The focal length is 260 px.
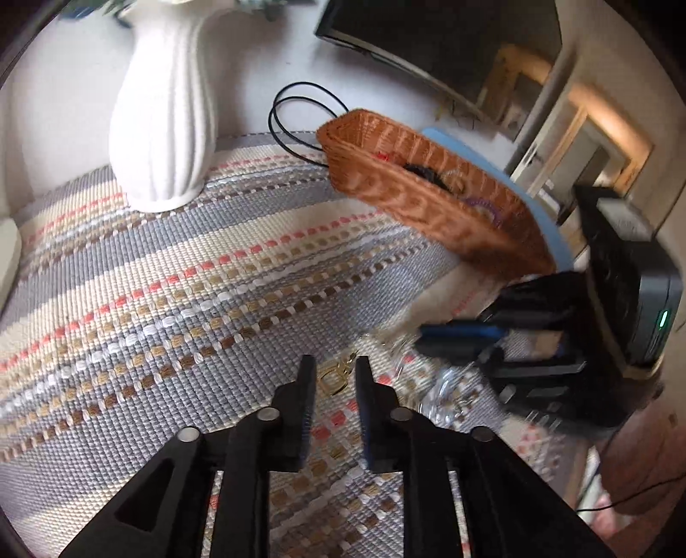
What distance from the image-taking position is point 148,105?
0.103m

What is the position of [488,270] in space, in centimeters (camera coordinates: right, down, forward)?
(17.0, -2.6, 26.4)

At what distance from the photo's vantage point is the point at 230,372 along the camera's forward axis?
127mm

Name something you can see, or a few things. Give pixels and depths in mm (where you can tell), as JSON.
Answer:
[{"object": "clear beads", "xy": [446, 386]}, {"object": "white ribbed vase", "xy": [163, 120], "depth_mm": 115}, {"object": "striped woven mat", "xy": [171, 266], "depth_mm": 151}, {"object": "black cable", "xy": [296, 112]}, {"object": "dark monitor", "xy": [428, 38]}, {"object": "brown wicker basket", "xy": [428, 206], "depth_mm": 224}]

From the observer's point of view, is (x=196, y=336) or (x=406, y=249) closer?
(x=196, y=336)

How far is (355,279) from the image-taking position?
19.7 centimetres

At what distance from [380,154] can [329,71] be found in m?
0.157

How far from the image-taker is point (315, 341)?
0.507 feet

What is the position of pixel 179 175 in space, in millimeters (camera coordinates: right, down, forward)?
(-116, -86, 155)

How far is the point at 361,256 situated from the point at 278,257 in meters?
0.068

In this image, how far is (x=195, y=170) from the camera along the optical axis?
0.165 m

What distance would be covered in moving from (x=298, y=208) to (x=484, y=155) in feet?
3.701

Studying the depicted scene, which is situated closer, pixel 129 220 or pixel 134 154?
pixel 134 154

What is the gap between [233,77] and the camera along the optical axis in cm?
22.0

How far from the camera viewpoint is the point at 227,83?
22.2 centimetres

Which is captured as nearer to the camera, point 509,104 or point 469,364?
point 469,364

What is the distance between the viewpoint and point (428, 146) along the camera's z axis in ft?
1.061

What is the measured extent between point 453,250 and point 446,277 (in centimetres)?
4.9
